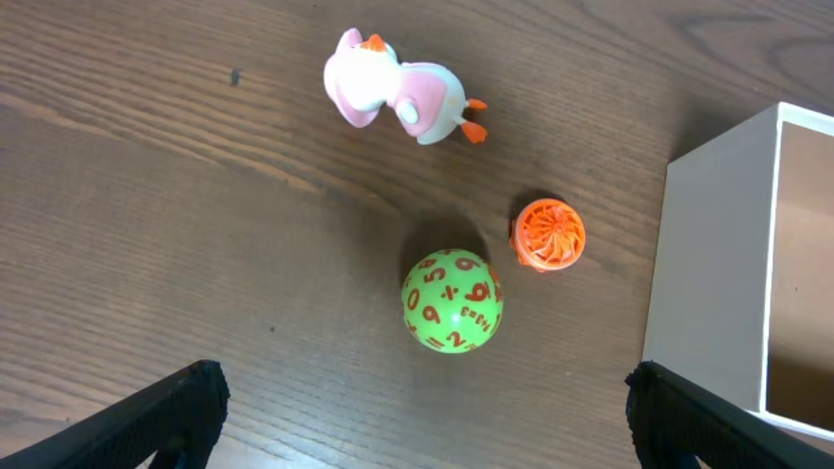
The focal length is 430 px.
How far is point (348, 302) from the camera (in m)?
0.302
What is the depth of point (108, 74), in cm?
31.9
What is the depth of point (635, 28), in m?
0.383
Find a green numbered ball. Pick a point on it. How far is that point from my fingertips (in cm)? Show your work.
Where the fingertips would meet: at (415, 384), depth ~ 9.5 cm
Green numbered ball: at (452, 297), depth ~ 24.5 cm
Ahead = object depth - fingertip depth = 24.5 - 9.5 = 15.0 cm
Right of the fingertips ~ 2.0 cm
Down from the fingertips ~ 0.2 cm
Total distance = sqrt(ahead**2 + right**2 + down**2) = sqrt(15.0**2 + 2.0**2 + 0.2**2) = 15.1 cm
